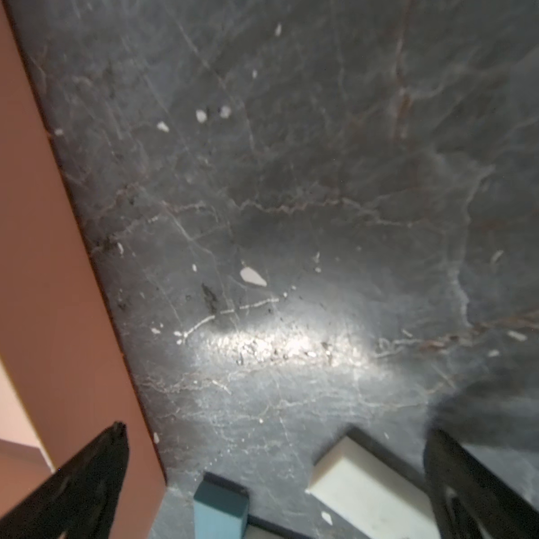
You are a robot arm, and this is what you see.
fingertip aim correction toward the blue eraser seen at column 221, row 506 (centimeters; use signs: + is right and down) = (-2.7, 6.4)
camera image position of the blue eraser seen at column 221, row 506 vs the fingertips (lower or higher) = lower
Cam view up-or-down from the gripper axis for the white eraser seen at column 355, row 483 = down
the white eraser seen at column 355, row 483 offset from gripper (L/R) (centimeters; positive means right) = 2.7
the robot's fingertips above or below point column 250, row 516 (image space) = above
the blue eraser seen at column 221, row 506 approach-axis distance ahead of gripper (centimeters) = 1.6
